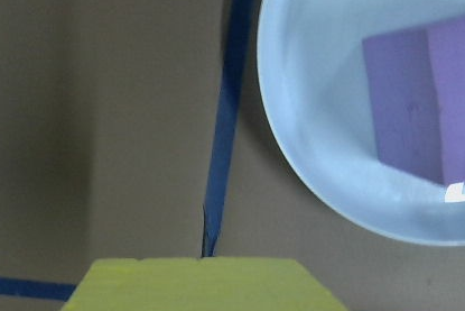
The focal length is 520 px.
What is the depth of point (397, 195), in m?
0.258
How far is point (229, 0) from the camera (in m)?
0.243
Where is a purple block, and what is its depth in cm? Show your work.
Pixel: (439, 76)
Edge pixels: (436, 22), (457, 181)
Size in pixels = sqrt((457 - 436)**2 + (181 - 22)**2) = 160 px
True size ~ 6.0 cm
Distance from the camera = focal length * true size / size in pixels = 520 * 6.0 / 160 = 19.5 cm
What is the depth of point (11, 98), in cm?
25.5
